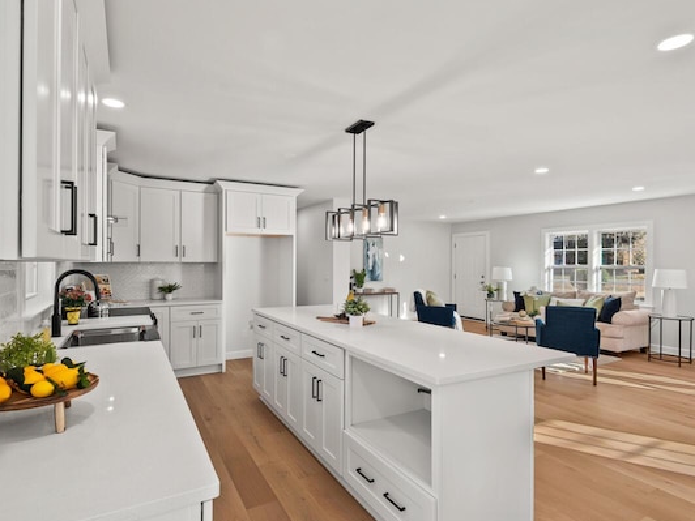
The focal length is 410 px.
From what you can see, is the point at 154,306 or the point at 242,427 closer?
the point at 242,427

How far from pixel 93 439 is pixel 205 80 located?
2.01 metres

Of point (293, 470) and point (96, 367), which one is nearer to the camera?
point (96, 367)

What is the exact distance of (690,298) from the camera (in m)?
6.22

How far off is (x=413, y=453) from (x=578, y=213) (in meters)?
7.08

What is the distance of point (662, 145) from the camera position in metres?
3.64

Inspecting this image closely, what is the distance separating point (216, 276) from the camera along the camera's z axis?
17.3ft

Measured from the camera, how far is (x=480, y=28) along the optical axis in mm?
1844

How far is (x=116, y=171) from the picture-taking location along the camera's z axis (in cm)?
439

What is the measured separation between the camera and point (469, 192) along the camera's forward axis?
597 cm

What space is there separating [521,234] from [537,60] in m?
7.06

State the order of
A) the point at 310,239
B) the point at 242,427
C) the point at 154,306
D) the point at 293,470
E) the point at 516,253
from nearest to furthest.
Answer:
the point at 293,470, the point at 242,427, the point at 154,306, the point at 310,239, the point at 516,253

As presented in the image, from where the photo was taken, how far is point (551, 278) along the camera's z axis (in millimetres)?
8165

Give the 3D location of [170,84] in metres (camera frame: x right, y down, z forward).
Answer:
(-1.05, -1.04, 2.36)

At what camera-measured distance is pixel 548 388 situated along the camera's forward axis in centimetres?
446

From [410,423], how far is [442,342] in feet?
1.65

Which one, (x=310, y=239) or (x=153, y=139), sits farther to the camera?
(x=310, y=239)

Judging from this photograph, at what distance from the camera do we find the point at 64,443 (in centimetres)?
98

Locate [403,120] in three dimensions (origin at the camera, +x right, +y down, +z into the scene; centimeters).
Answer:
(40, -103, 302)

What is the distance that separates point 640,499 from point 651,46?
2458mm

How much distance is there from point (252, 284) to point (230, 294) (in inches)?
13.8

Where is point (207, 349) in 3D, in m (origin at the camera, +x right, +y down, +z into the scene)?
(-1.73, 1.09, 4.88)

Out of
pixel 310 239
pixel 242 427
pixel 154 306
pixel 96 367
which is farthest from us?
pixel 310 239
